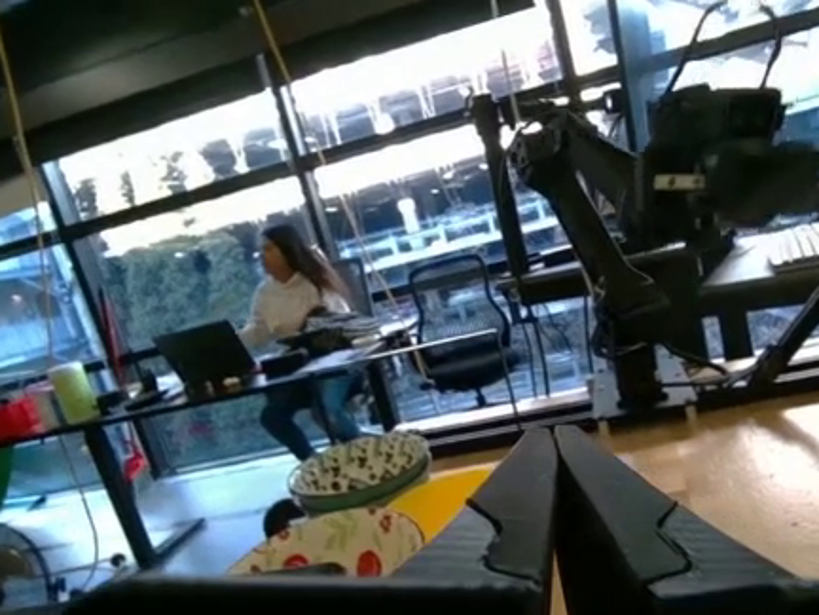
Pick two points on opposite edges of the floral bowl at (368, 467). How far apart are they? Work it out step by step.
True size ≈ 12.4 cm
Edge pixels: (291, 484), (429, 460)
Apparent size = √((429 - 291)² + (484 - 460)²) = 140 px
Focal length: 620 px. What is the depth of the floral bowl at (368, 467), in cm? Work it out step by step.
Depth = focal length · true size / apparent size = 620 · 12.4 / 140 = 54.9 cm
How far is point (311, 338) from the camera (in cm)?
229.2
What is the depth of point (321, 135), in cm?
314.1
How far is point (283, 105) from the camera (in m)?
3.089
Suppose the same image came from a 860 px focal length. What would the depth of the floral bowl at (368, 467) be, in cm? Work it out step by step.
Depth = focal length · true size / apparent size = 860 · 12.4 / 140 = 76.2 cm
